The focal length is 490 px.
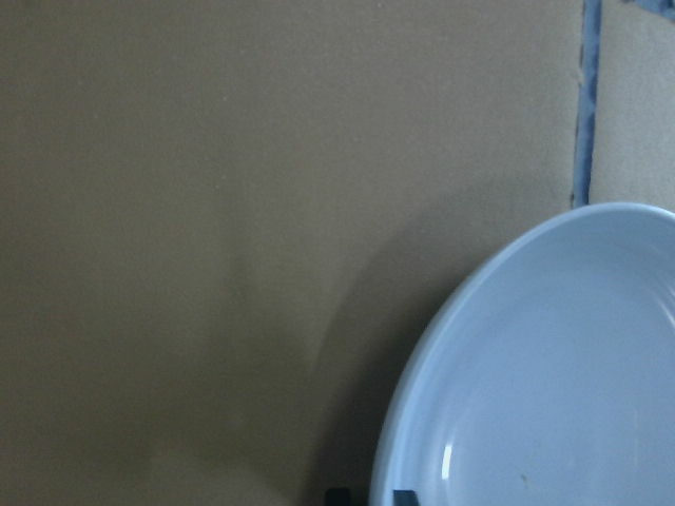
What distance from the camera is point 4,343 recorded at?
0.124 m

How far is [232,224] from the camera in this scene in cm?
14.6

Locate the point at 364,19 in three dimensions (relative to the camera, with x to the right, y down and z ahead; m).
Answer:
(0.009, -0.078, 0.162)

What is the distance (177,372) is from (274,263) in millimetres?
42

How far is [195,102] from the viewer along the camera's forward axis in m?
0.142

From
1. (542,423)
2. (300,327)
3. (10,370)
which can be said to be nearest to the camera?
(10,370)

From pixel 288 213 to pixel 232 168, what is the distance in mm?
21

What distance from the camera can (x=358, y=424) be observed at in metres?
0.161

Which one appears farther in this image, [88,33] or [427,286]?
[427,286]

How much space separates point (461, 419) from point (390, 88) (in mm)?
116

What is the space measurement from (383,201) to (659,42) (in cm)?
15.7

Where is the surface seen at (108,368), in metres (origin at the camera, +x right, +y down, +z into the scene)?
(-0.063, 0.031, 0.133)

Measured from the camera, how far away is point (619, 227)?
179 millimetres

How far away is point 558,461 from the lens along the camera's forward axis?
0.619 ft

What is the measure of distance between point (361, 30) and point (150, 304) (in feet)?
0.358

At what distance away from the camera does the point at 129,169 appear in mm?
135

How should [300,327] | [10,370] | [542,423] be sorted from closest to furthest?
[10,370], [300,327], [542,423]

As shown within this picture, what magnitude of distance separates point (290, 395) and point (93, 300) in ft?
0.208

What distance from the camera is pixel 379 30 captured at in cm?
16.4

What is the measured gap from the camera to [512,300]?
0.575ft

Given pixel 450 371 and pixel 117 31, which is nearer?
pixel 117 31

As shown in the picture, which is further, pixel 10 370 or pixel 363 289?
pixel 363 289

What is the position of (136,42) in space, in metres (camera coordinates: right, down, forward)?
(-0.056, -0.059, 0.136)
